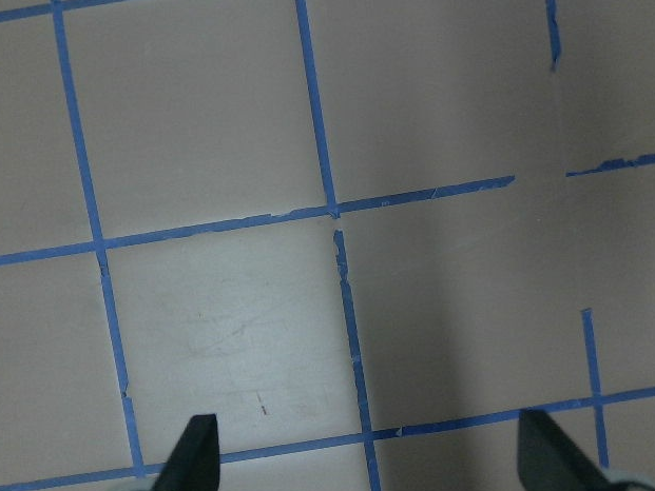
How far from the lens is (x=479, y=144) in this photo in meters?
0.494

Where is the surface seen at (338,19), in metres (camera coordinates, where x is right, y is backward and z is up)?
(0.010, -0.486, 0.225)

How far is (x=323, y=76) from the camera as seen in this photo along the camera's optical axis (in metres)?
0.489

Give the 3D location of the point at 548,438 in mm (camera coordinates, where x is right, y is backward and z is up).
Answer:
(57, -125, -50)

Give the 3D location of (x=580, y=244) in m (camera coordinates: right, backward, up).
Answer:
(0.259, -0.501, 0.001)

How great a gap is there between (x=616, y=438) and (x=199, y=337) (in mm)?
449

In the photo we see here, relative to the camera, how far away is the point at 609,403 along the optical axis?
1.675ft

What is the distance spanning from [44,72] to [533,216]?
51.3 centimetres

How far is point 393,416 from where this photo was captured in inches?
20.09

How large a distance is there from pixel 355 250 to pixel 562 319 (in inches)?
8.88

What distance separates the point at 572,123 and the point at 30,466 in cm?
66.4

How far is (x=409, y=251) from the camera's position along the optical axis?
19.70 inches

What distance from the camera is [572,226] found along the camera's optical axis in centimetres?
50.0

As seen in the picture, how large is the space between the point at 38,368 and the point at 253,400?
0.226 meters

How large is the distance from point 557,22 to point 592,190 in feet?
0.562

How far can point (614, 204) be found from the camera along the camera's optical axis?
0.498m

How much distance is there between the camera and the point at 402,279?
1.647 feet

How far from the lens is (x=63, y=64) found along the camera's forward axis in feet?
1.598
